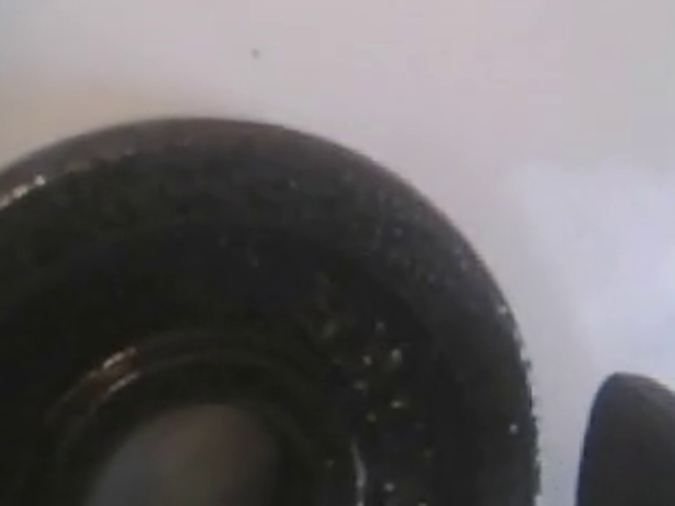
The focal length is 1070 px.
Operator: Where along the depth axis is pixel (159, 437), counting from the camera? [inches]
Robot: Approximately 4.7 in
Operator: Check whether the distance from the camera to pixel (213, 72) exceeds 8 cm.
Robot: Yes
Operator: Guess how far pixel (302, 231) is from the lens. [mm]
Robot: Approximately 113 mm
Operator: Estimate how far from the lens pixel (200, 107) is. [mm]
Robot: Approximately 123 mm
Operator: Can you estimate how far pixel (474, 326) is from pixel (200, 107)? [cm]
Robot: Approximately 4.0 cm
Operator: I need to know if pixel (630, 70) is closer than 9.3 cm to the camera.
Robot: No
